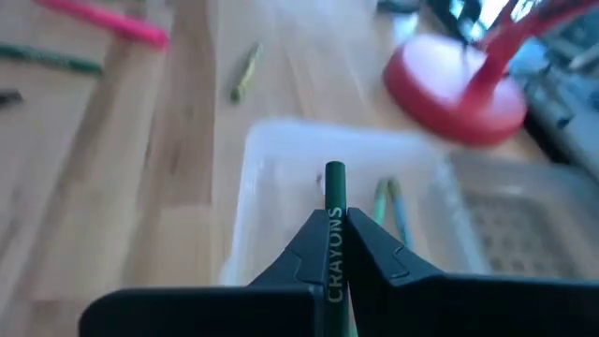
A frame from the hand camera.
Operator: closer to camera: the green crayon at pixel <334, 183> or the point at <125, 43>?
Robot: the green crayon at pixel <334, 183>
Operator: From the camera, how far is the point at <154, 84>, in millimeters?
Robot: around 245 mm
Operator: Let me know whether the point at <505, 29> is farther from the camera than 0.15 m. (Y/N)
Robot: Y
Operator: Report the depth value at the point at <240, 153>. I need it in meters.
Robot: around 0.223 m
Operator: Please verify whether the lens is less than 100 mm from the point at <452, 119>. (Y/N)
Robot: N
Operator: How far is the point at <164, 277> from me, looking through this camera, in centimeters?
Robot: around 16.2 cm
